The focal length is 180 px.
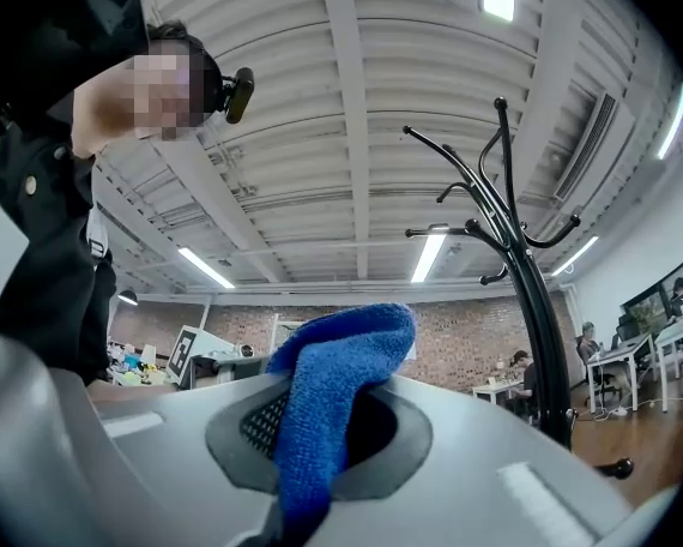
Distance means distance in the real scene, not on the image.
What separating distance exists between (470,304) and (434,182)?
269.2 cm

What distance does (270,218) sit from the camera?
2.389m

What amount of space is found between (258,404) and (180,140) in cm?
215.9

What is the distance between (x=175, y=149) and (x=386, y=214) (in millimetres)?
2455

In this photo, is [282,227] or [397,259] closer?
[282,227]

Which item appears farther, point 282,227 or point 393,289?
point 393,289

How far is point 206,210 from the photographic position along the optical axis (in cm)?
168.9

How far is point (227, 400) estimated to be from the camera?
0.059 m

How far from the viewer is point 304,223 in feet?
8.225

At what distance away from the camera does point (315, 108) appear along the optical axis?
1225mm

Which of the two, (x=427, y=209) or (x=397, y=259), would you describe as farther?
(x=397, y=259)

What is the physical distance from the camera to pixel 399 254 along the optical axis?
314.6cm

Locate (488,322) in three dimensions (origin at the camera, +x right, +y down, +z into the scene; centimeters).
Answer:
(296.2, 95.7, 307.6)

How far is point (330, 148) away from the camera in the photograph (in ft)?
5.137

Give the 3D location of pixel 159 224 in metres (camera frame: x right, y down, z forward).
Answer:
(-3.118, -0.863, 2.212)

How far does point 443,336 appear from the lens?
3115 millimetres

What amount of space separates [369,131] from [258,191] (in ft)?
4.663
